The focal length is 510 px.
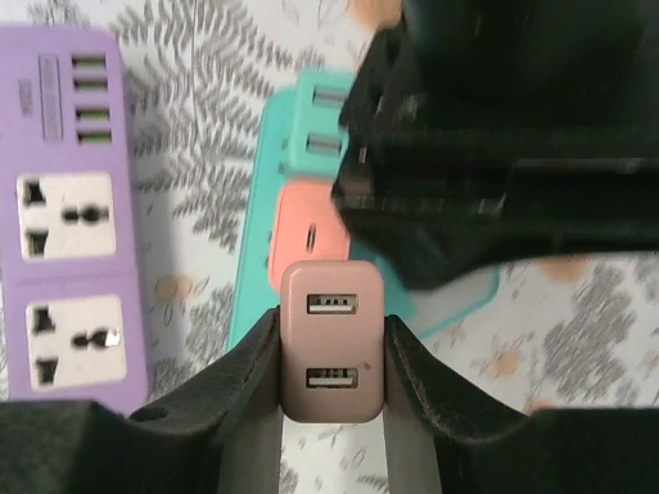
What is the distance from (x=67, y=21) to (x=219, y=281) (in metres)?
0.140

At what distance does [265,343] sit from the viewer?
4.50 inches

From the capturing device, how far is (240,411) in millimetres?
77

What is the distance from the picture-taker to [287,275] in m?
0.125

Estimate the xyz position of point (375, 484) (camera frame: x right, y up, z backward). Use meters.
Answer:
(0.023, -0.120, -0.252)

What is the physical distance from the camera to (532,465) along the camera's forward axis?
35 millimetres

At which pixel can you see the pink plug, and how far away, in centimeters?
(329, 358), 12.2 centimeters

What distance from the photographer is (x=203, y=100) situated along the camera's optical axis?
9.85 inches

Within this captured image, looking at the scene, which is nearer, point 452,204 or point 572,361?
point 452,204

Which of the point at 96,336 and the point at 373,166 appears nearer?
the point at 373,166

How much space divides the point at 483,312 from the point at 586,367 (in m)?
0.076

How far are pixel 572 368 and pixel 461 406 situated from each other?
0.247 metres

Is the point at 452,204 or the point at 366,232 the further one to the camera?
the point at 366,232

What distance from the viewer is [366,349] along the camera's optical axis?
12.2cm

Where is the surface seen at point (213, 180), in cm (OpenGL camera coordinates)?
(-5.6, 3.2, -24.7)

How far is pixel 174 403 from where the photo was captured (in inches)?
3.17

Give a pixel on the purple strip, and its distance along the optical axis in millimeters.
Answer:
(63,211), 200 millimeters

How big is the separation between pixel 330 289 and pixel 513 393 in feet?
0.650

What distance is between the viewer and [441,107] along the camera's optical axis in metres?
0.129

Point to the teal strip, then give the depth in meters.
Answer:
(294, 146), 0.177 meters
